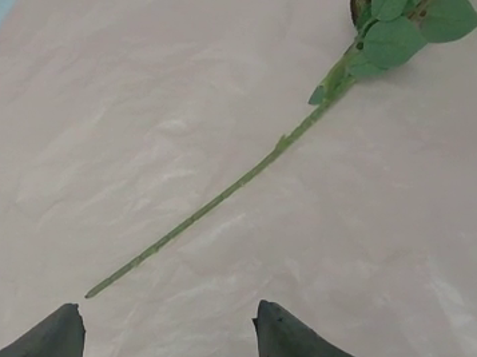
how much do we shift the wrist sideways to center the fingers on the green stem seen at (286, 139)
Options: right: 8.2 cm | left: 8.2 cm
right: 8.2 cm
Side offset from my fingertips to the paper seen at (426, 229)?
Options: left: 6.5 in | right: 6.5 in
right: 6.5 in
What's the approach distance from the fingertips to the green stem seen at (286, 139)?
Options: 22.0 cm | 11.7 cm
22.0 cm
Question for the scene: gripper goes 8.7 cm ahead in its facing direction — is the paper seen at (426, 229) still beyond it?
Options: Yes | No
Yes
